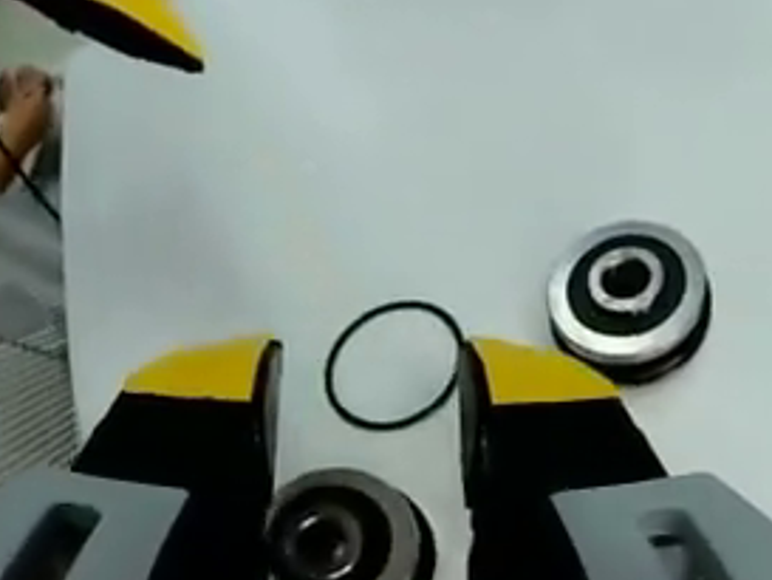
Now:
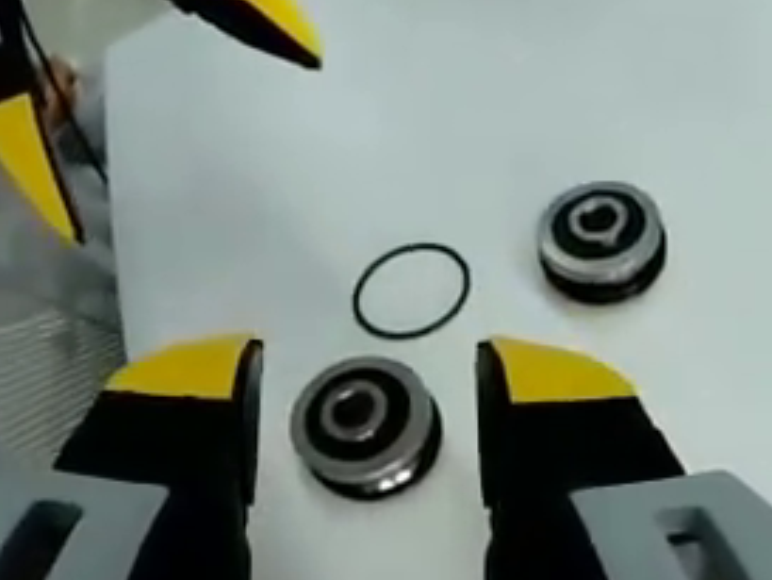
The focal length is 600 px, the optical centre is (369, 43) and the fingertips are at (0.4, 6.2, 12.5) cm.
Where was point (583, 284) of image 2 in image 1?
[611, 363]
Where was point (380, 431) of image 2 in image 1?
[359, 565]
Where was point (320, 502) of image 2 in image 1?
out of view
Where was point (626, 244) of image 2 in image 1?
[663, 312]
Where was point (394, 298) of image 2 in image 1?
[375, 377]
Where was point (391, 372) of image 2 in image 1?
[368, 491]
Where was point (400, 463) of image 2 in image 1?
out of view
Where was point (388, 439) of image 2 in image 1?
[370, 575]
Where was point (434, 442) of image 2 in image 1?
[426, 570]
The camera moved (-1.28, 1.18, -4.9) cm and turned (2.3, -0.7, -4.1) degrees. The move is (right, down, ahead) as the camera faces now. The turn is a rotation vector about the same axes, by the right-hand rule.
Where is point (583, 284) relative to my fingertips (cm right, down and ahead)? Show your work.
Same point in image 1: (611, 363)
Lens distortion: too large to triangulate
Estimated depth ≈ 16.7 cm
Right of the camera ≈ 6.7 cm
Down from the camera ≈ 7.5 cm
From the fingertips = (right, down, depth) - fingertips = (6.7, 7.5, 16.7) - (0.4, 6.2, 12.5) = (6.3, 1.3, 4.2) cm
Is that point where the fingertips would close? no
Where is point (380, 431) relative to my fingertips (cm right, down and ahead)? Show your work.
Same point in image 1: (359, 565)
Lens distortion: too large to triangulate
Estimated depth ≈ 13.7 cm
Right of the camera ≈ 0.3 cm
Down from the camera ≈ 10.4 cm
From the fingertips = (right, down, depth) - fingertips = (0.3, 10.4, 13.7) - (0.4, 6.2, 12.5) = (-0.1, 4.2, 1.2) cm
Is that point where the fingertips would close? no
